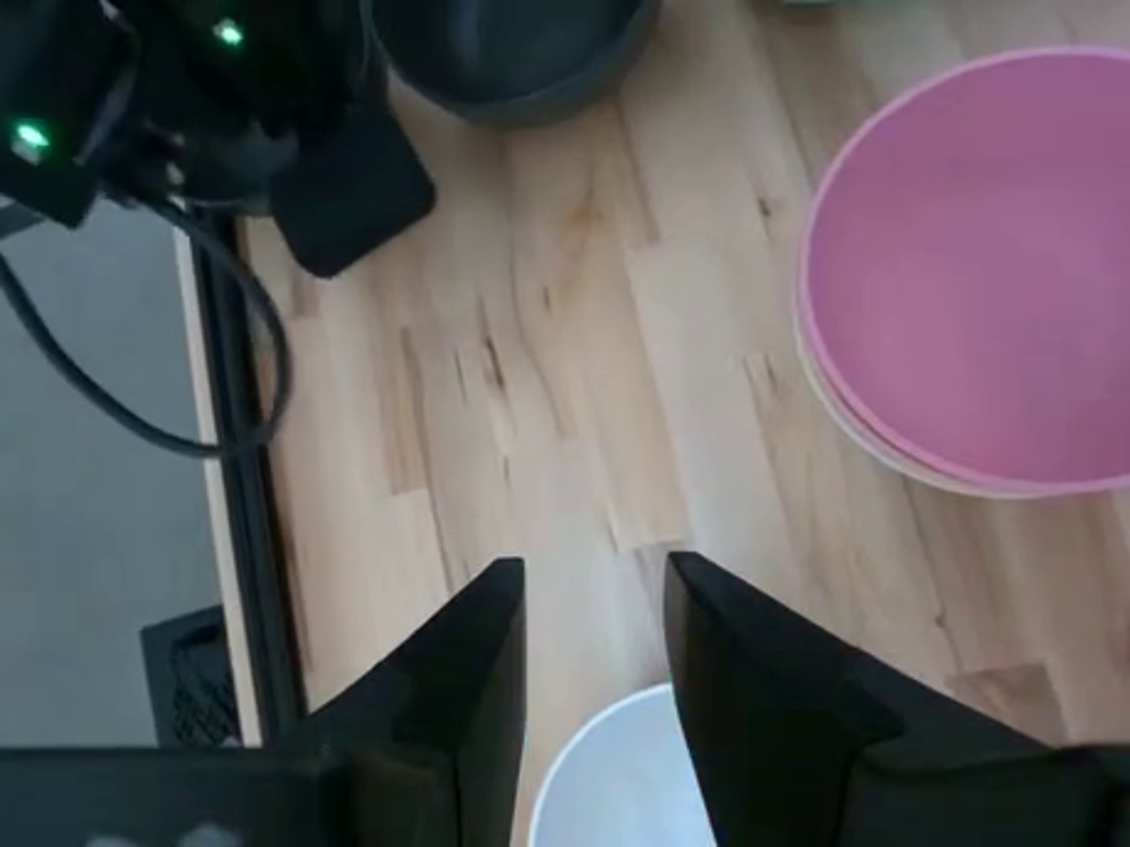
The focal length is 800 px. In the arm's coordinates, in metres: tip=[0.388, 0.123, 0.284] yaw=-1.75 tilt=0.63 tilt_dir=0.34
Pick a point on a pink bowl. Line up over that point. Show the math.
Pink bowl: at (1047, 286)
Going straight down, the gripper lands at: (750, 597)
Gap right in the picture ~ 0.121 m
Gap up in the picture ~ 0.116 m
Picture right, in the arm's axes = (cos(yaw), sin(yaw)) = (cos(-1.75), sin(-1.75)) = (-0.178, -0.984)
Picture up, in the arm's axes = (-sin(yaw), cos(yaw)) = (0.984, -0.178)
Move = gap right * picture right + gap up * picture up = 0.121 * (-0.178, -0.984) + 0.116 * (0.984, -0.178) = (0.093, -0.140) m
Goal = tip + move = (0.388, 0.123) + (0.093, -0.140) = (0.481, -0.017) m
Length of the move = sqrt(0.093**2 + (-0.140)**2) = 0.168 m
Already lined up (within 0.02 m)? 0.168 >= 0.02, so no
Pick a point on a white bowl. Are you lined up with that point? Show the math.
White bowl: at (621, 828)
Going straight down, the gripper lands at: (750, 597)
Gap right in the picture ~ -0.058 m
Gap up in the picture ~ -0.101 m
Picture right, in the arm's axes = (cos(yaw), sin(yaw)) = (cos(-1.75), sin(-1.75)) = (-0.178, -0.984)
Picture up, in the arm's axes = (-sin(yaw), cos(yaw)) = (0.984, -0.178)
Move = gap right * picture right + gap up * picture up = -0.058 * (-0.178, -0.984) + (-0.101) * (0.984, -0.178) = (-0.089, 0.075) m
Goal = tip + move = (0.388, 0.123) + (-0.089, 0.075) = (0.299, 0.198) m
Length of the move = sqrt((-0.089)**2 + 0.075**2) = 0.116 m
Lined up (within 0.02 m)? 0.116 >= 0.02, so no
